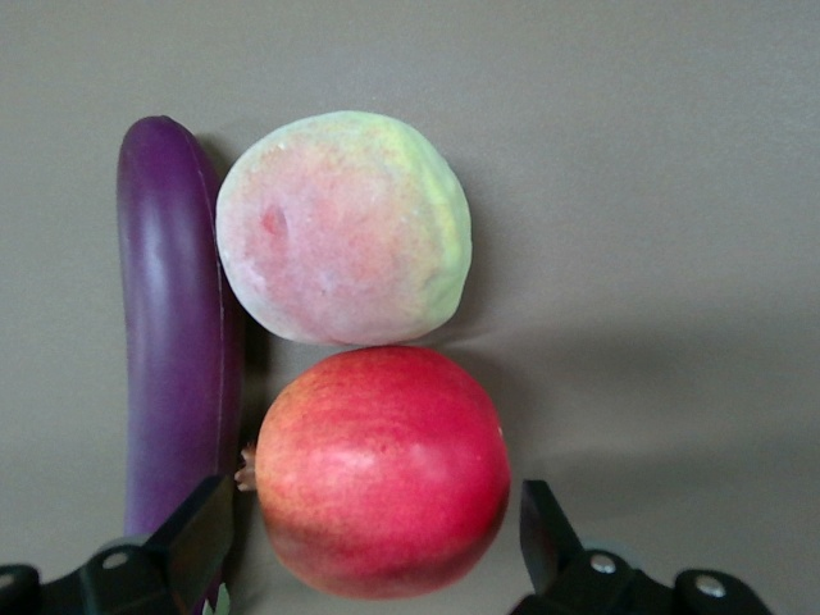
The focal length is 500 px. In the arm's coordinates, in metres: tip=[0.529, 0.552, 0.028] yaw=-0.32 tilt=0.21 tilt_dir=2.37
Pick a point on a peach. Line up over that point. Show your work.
Peach: pixel (340, 231)
Where the gripper would land: (380, 489)
Error right in the image ≈ 0.000 m
Error up in the image ≈ 0.081 m
Image right, in the arm's axes = (cos(yaw), sin(yaw)) = (cos(-0.32), sin(-0.32)) = (0.949, -0.315)
Image up, in the arm's axes = (-sin(yaw), cos(yaw)) = (0.315, 0.949)
Move = error right × image right + error up × image up = 0.000 × (0.949, -0.315) + 0.081 × (0.315, 0.949) = (0.026, 0.077) m
Target = tip + move = (0.529, 0.552) + (0.026, 0.077) = (0.555, 0.629) m
Distance to move = √(0.026² + 0.077²) = 0.081 m
Lined up before moving (within 0.02 m)? 0.081 ≥ 0.02, so no
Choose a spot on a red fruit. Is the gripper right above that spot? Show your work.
Red fruit: pixel (378, 468)
Where the gripper would land: (380, 489)
Error right in the image ≈ 0.008 m
Error up in the image ≈ 0.020 m
Image right, in the arm's axes = (cos(yaw), sin(yaw)) = (cos(-0.32), sin(-0.32)) = (0.949, -0.315)
Image up, in the arm's axes = (-sin(yaw), cos(yaw)) = (0.315, 0.949)
Move = error right × image right + error up × image up = 0.008 × (0.949, -0.315) + 0.020 × (0.315, 0.949) = (0.014, 0.016) m
Target = tip + move = (0.529, 0.552) + (0.014, 0.016) = (0.543, 0.568) m
Distance to move = √(0.014² + 0.016²) = 0.021 m
Lined up (within 0.02 m)? 0.021 ≥ 0.02, so no
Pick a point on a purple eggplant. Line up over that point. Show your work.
Purple eggplant: pixel (173, 360)
Where the gripper would land: (380, 489)
Error right in the image ≈ -0.073 m
Error up in the image ≈ 0.043 m
Image right, in the arm's axes = (cos(yaw), sin(yaw)) = (cos(-0.32), sin(-0.32)) = (0.949, -0.315)
Image up, in the arm's axes = (-sin(yaw), cos(yaw)) = (0.315, 0.949)
Move = error right × image right + error up × image up = -0.073 × (0.949, -0.315) + 0.043 × (0.315, 0.949) = (-0.056, 0.064) m
Target = tip + move = (0.529, 0.552) + (-0.056, 0.064) = (0.473, 0.616) m
Distance to move = √((-0.056)² + 0.064²) = 0.085 m
Lined up before moving (within 0.02 m)? 0.085 ≥ 0.02, so no
